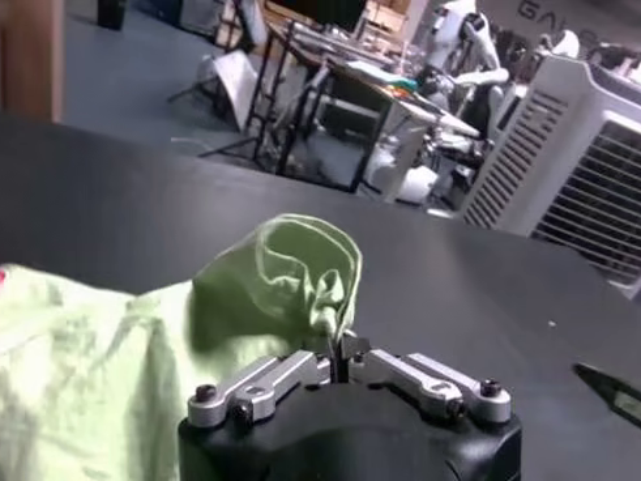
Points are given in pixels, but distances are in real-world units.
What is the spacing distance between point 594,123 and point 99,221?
4.186 ft

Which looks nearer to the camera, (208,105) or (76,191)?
(76,191)

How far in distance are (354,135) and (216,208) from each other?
12.271 ft

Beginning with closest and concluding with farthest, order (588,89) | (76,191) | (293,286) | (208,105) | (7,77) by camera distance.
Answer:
(293,286)
(76,191)
(7,77)
(588,89)
(208,105)

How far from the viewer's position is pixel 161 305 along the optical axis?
28.7cm

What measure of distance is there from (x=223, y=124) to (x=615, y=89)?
2549 millimetres

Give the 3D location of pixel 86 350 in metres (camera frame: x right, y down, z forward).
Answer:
(-0.137, 0.065, 0.249)

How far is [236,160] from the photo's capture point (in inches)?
103.55

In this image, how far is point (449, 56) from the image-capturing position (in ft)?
9.04

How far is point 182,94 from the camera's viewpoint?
330.2 centimetres

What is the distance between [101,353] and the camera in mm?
250

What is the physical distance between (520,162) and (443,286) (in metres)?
1.05

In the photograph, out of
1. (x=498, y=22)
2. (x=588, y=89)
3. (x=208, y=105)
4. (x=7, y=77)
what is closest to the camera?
(x=7, y=77)

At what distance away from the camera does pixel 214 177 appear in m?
0.57

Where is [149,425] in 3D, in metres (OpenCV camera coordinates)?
(-0.092, 0.100, 0.229)

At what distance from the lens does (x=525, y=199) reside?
4.362 feet

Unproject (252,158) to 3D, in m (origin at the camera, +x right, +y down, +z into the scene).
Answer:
(-0.421, -0.502, 2.646)

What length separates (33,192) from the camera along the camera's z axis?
0.41 meters

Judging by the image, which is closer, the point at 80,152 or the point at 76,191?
the point at 76,191

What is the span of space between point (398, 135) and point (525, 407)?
139.25 inches

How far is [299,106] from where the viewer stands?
2240 millimetres

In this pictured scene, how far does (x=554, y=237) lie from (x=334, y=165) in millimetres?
2108

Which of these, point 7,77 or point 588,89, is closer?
point 7,77
